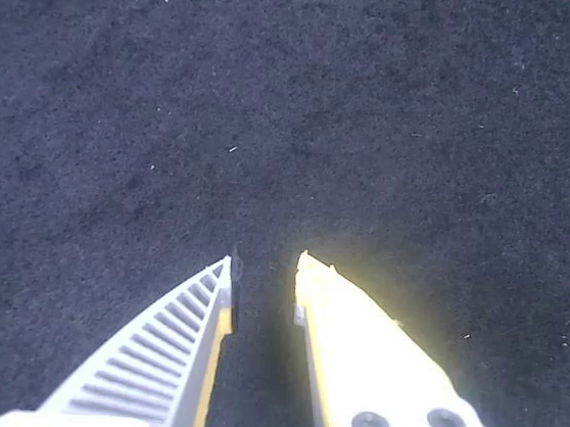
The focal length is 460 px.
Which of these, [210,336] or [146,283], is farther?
[146,283]

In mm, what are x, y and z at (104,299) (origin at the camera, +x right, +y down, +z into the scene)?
(-56, 27, 144)

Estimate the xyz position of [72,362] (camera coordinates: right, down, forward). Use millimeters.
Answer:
(-65, 45, 142)

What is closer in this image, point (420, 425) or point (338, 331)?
point (420, 425)

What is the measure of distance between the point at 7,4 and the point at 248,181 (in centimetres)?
9.5

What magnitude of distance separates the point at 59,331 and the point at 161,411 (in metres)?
0.081

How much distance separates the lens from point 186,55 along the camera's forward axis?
0.152 meters

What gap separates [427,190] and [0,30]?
148 millimetres

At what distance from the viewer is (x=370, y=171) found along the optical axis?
0.155m

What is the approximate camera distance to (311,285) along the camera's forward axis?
4.67 inches

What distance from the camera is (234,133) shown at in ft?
0.497

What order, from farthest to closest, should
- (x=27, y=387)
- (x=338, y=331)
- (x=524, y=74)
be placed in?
(x=524, y=74) > (x=27, y=387) > (x=338, y=331)

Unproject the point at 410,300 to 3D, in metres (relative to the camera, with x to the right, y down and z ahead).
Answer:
(0.041, 0.029, 0.153)

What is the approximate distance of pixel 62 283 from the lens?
0.144 meters

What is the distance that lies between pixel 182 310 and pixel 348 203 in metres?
0.071

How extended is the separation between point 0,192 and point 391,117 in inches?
5.01

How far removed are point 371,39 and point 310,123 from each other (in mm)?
36

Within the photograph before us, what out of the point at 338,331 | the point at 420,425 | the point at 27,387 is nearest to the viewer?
the point at 420,425

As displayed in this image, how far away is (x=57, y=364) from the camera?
0.465 ft

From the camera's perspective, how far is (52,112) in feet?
0.481

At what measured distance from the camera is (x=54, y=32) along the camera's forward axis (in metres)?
0.148

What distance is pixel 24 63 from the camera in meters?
0.147

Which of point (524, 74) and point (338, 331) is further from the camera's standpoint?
point (524, 74)
